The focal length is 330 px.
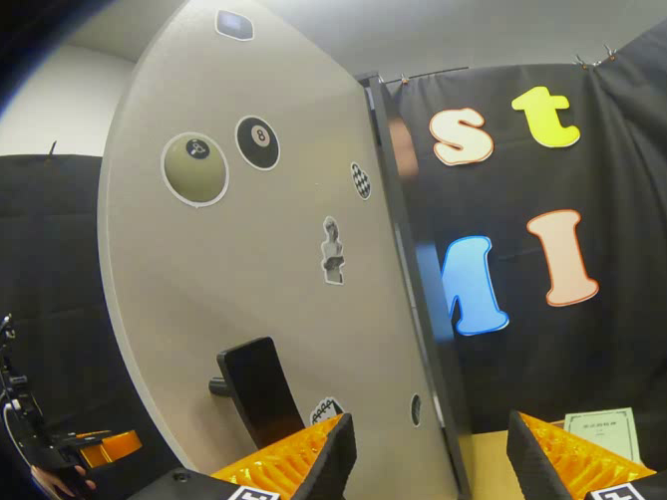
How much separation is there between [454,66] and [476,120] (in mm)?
367

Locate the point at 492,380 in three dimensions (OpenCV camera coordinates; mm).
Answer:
(434, 424, 744)

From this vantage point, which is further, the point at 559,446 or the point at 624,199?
the point at 624,199

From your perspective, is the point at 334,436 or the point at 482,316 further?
the point at 482,316

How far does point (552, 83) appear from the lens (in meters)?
0.79

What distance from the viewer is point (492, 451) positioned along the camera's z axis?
58.7 centimetres

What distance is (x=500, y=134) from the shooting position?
0.84m

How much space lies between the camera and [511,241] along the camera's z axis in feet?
2.55

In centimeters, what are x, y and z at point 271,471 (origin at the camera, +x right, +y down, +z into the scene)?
(-2.9, 8.5, 8.5)

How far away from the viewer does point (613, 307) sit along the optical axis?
0.61 meters

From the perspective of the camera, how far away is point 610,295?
62.5 cm

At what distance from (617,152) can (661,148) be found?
154 mm

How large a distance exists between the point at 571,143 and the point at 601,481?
105.5cm

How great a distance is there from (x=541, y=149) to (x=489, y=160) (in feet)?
0.59

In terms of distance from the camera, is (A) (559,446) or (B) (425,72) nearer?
(A) (559,446)

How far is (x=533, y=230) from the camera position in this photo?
75.6 centimetres

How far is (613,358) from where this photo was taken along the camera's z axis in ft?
1.93
